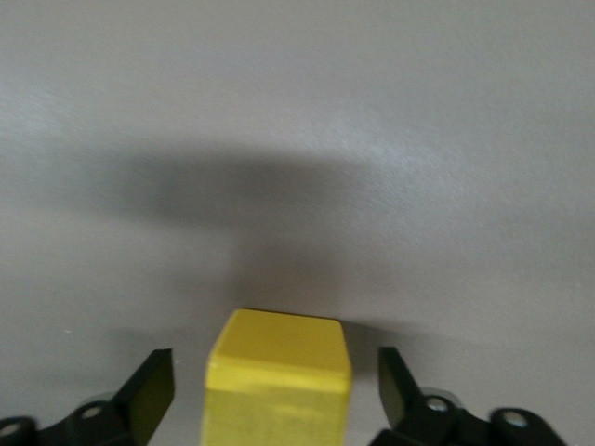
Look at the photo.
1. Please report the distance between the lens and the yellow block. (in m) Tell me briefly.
The yellow block is at a depth of 0.123 m.
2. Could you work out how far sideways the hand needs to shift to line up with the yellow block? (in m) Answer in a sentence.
The left/right displacement of the yellow block relative to the tool tip is 0.003 m to the right.
